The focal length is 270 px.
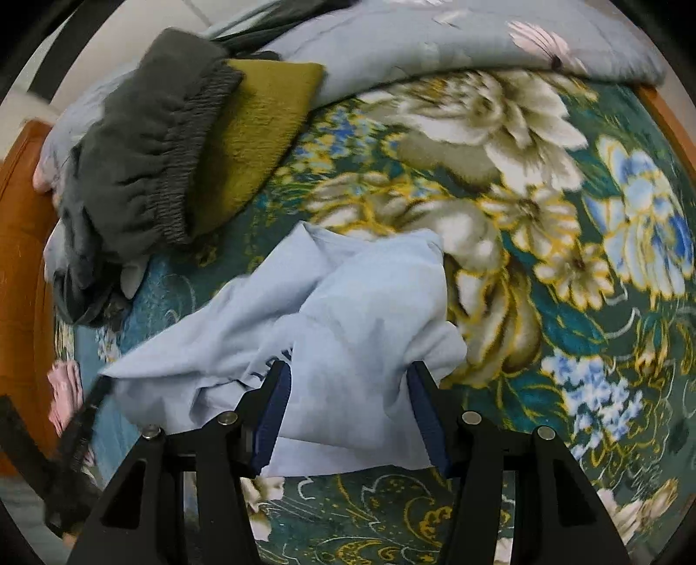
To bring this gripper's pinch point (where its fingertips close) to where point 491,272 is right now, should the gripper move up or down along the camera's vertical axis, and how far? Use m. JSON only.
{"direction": "up", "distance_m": 0.057}

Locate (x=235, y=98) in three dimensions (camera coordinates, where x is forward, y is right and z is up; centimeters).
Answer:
(22.3, -12.8, 22.7)

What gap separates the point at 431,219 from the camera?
8.96 inches

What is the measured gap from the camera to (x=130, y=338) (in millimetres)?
371

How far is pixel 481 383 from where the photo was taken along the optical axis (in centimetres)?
19.5

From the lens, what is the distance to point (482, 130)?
218mm

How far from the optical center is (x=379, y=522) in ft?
0.608

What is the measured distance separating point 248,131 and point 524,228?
12.06 inches

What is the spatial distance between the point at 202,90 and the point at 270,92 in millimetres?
83

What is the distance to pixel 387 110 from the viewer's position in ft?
0.839

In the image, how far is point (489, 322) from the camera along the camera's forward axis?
20.0 centimetres

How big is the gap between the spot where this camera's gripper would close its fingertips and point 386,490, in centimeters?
15.6

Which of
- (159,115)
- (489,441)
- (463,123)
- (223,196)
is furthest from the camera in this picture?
(223,196)

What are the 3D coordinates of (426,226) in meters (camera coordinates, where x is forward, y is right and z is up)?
(0.228, 0.071, 0.064)

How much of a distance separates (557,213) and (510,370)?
0.508 feet

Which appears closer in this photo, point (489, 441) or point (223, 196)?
point (489, 441)

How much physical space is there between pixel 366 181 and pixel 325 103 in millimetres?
136

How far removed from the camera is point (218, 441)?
0.066 m

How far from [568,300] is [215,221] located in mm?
384

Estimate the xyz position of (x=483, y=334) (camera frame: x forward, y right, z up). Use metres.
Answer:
(0.201, 0.114, -0.031)

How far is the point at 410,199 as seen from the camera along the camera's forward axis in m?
0.236

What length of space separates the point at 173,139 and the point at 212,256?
0.523 feet

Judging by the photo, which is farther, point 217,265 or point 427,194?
point 217,265

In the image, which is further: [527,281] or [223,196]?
[223,196]

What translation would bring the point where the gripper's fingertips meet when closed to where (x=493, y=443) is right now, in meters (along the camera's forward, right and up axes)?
(-0.067, 0.043, -0.007)

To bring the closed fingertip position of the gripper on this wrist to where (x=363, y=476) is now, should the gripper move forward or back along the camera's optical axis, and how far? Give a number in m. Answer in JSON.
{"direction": "forward", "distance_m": 0.074}

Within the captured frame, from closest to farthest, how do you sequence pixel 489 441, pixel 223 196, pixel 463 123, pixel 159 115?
pixel 489 441 < pixel 159 115 < pixel 463 123 < pixel 223 196
